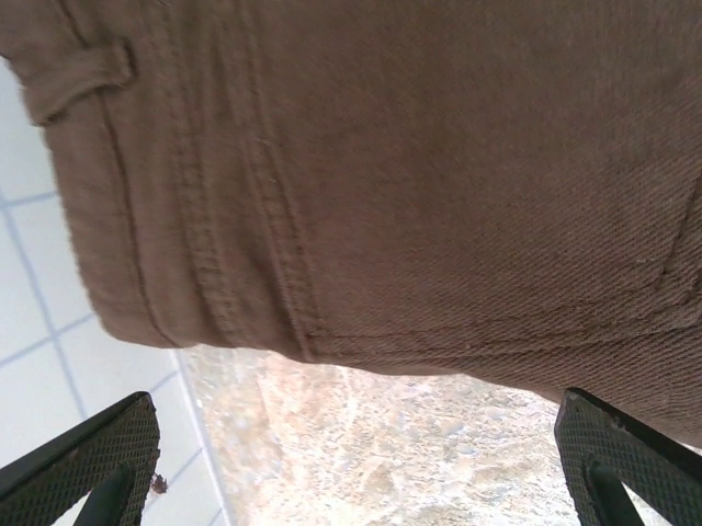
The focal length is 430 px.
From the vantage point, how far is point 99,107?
15.5 cm

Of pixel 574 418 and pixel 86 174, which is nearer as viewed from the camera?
pixel 574 418

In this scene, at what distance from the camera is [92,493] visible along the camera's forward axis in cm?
8.2

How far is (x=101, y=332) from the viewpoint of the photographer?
252 millimetres

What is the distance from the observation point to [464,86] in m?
0.12

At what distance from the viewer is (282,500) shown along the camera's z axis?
0.783 ft

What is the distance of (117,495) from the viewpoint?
0.271 feet

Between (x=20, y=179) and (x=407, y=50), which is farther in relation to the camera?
(x=20, y=179)

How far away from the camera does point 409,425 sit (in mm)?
180

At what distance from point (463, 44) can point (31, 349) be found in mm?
242

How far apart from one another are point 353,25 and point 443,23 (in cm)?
2.5

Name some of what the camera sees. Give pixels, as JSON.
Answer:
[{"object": "cloth", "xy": [383, 163]}]

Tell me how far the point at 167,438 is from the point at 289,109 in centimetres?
25.7

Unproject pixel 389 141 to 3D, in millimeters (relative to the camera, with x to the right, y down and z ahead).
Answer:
(12, -37, 126)

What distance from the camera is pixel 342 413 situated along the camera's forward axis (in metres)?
0.19

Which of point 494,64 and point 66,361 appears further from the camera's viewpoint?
point 66,361

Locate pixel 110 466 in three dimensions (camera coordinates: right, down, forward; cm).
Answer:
(-4.4, 3.7, 7.8)

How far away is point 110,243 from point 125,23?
79 mm
